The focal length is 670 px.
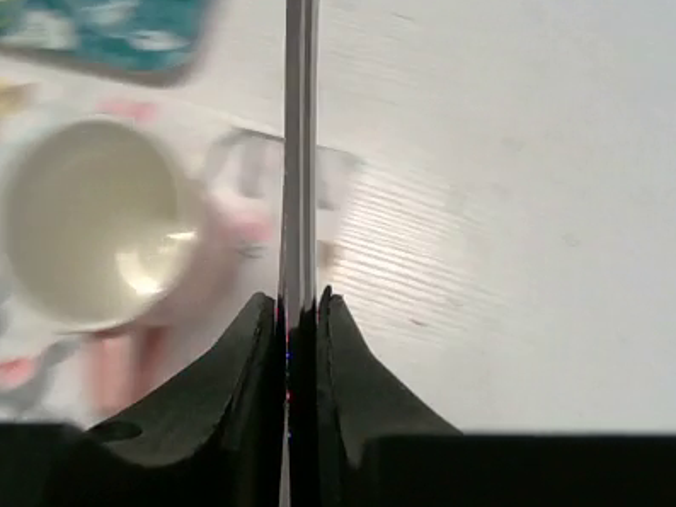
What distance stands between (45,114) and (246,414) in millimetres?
339

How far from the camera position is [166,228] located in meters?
0.25

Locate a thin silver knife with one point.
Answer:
[305,22]

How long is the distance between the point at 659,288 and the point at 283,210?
0.663ft

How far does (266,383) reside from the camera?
0.344 ft

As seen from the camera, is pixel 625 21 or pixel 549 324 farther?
pixel 625 21

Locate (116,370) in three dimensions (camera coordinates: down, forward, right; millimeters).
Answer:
(61, 349, -116)

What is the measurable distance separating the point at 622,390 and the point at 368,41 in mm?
231

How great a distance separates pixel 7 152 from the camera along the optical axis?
367 mm

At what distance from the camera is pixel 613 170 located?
0.36m

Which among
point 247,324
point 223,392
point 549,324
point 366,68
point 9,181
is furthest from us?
point 366,68

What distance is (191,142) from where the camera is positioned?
0.36 m

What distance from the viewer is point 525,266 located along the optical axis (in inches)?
13.89

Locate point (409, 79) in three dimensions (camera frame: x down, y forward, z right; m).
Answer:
(-0.097, 0.370, 0.040)

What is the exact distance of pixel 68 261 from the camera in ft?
0.84

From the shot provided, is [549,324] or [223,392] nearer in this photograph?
[223,392]

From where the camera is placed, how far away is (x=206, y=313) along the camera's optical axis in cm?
35.1

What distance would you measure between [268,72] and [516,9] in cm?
14.5
